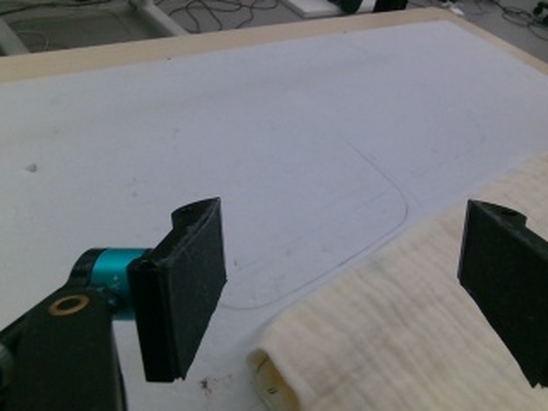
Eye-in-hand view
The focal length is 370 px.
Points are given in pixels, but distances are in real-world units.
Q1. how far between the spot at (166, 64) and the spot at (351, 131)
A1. They're about 161 mm apart.

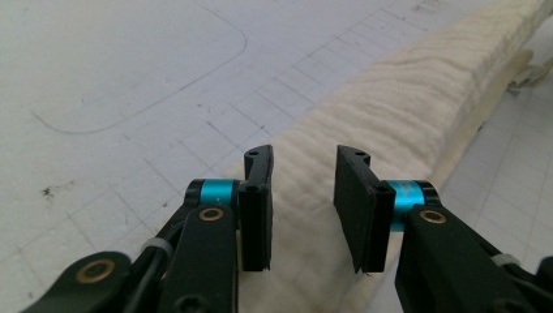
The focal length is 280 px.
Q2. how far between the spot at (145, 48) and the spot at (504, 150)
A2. They're about 248 mm apart.

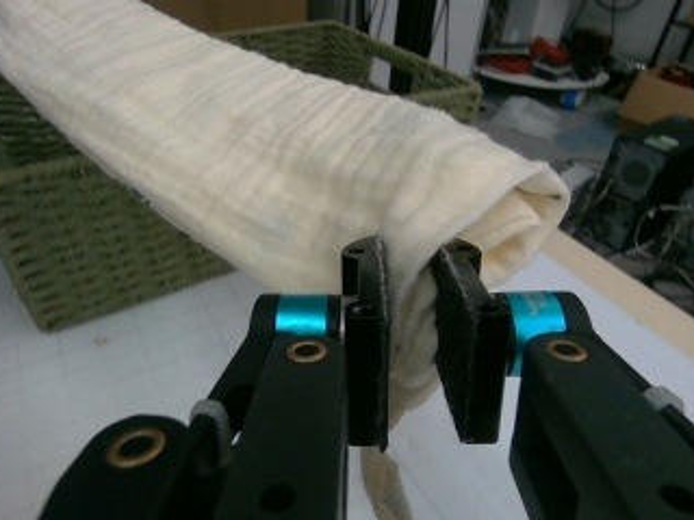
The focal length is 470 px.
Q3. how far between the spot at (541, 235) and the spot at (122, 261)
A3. They're about 274 mm apart.

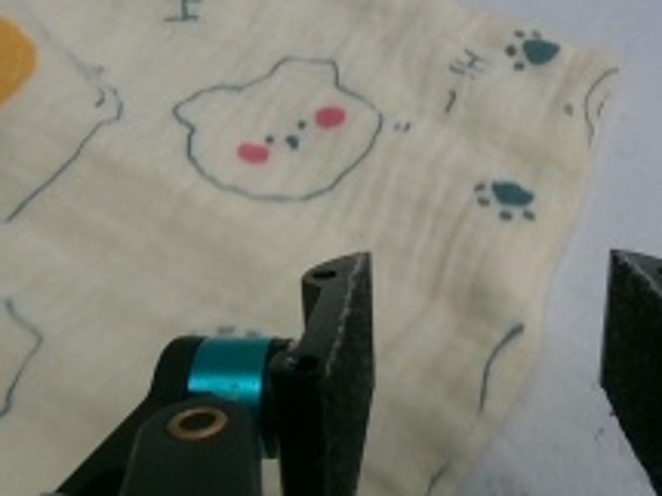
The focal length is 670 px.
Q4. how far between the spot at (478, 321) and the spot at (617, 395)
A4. They're about 55 mm apart.

